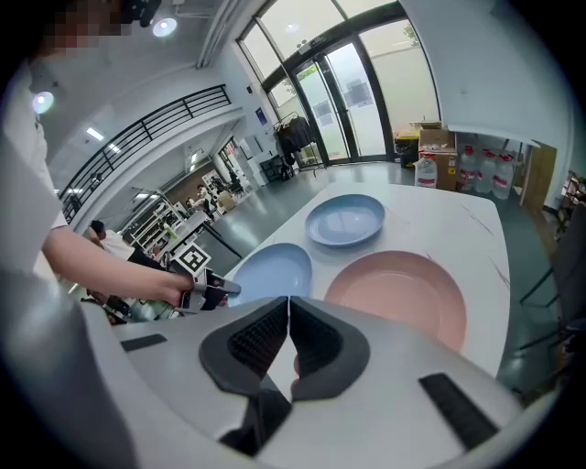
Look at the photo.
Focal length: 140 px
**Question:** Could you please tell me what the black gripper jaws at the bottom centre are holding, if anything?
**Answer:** Nothing; they appear empty.

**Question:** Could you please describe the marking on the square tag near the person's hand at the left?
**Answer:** The tag has a black-and-white pattern of blocky squares, like a printed marker code.

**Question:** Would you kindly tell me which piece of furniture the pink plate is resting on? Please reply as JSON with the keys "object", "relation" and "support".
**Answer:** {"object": "pink plate", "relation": "on", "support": "white table"}

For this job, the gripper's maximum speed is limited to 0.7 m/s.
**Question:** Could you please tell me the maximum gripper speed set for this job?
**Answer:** 0.7 m/s

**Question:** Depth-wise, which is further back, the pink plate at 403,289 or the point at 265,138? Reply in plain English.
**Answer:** Of the pair the pink plate at 403,289 and the point at 265,138, the one farther out is the point at 265,138.

